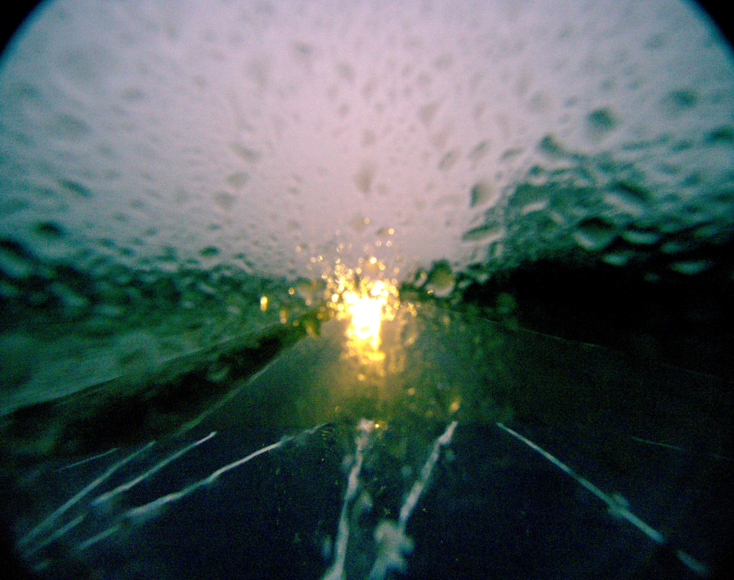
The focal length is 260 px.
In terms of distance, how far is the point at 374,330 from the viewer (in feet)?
34.4

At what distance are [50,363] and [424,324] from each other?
80.0 ft

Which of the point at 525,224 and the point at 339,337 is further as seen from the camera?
the point at 525,224

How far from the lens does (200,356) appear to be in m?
17.5

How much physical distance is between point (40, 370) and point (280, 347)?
63.2ft

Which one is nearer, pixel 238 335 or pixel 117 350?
pixel 117 350

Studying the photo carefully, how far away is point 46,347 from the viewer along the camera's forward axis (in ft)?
73.8

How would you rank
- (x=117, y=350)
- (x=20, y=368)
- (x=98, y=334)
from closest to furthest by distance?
(x=20, y=368), (x=117, y=350), (x=98, y=334)

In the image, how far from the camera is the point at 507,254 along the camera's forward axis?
21230 millimetres

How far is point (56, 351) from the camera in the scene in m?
20.9

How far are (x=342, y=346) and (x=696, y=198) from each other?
12598mm

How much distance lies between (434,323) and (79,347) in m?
30.2

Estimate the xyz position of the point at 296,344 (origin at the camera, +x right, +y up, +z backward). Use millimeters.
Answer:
(-2405, -1741, -8637)

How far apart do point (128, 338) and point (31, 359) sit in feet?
27.9

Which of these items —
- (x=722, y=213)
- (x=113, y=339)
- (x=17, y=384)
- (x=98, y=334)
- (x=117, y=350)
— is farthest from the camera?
(x=98, y=334)

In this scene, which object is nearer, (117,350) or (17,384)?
(17,384)

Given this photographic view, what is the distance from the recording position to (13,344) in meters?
24.4

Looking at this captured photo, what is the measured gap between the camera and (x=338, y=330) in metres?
10.9

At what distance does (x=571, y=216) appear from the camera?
813 inches

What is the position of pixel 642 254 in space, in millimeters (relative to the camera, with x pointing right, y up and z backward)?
(11243, 1562, -10573)

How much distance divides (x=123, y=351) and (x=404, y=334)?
23.9m

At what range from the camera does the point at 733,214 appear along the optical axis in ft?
29.8

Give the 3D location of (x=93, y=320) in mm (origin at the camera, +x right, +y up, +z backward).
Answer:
(-57476, -5693, -53776)
